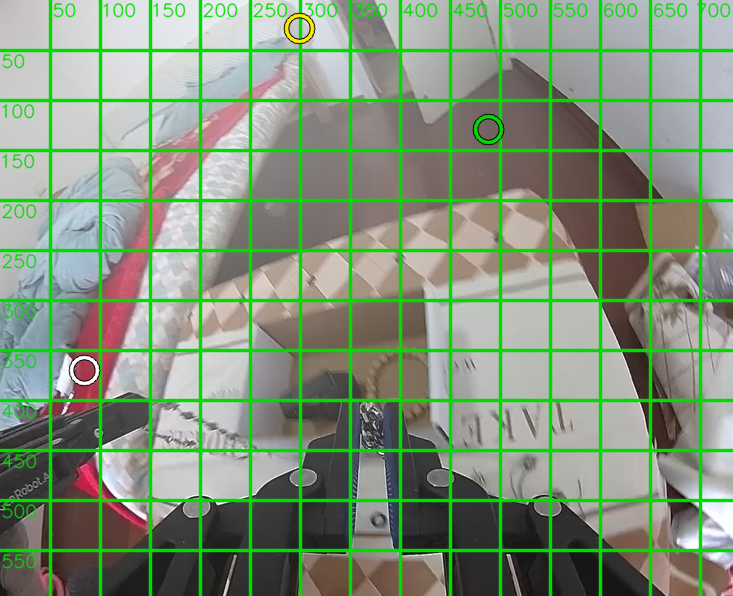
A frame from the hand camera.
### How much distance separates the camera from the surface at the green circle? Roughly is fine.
about 132 cm

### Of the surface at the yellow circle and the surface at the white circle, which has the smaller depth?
the surface at the white circle

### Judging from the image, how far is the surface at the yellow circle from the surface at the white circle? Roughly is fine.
about 191 cm

